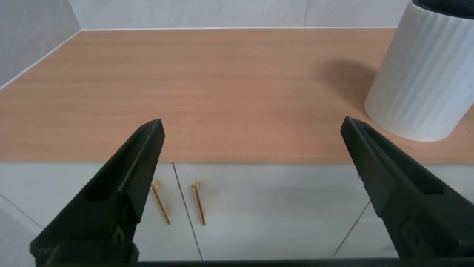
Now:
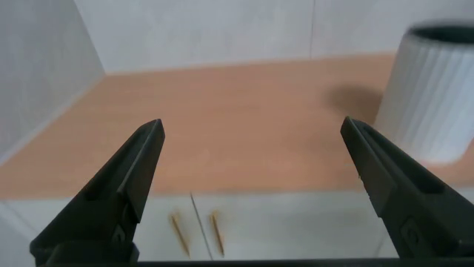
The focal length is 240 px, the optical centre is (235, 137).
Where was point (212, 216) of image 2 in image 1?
[194, 186]
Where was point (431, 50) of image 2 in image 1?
[437, 21]
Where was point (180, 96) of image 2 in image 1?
[164, 61]
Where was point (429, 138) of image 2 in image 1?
[422, 116]
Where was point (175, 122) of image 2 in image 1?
[158, 87]
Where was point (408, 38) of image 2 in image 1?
[413, 8]
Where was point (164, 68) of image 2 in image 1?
[147, 30]
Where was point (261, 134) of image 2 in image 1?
[250, 104]
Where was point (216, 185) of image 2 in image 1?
[200, 154]
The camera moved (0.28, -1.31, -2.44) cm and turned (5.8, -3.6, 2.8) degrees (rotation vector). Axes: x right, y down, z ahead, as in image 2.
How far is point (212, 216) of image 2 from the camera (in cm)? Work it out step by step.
Match in image 1: (194, 186)
Lens distortion: small
Corrected for the turn = (194, 186) rotated by (-5.8, 3.6, -2.8) degrees = (212, 213)
Shift in y = 213 − 216 = -3 px, too small to triangulate
Estimated depth ≈ 46.5 cm
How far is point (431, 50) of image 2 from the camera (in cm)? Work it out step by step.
Match in image 1: (437, 21)
Lens distortion: too large to triangulate
Estimated depth ≈ 32.2 cm
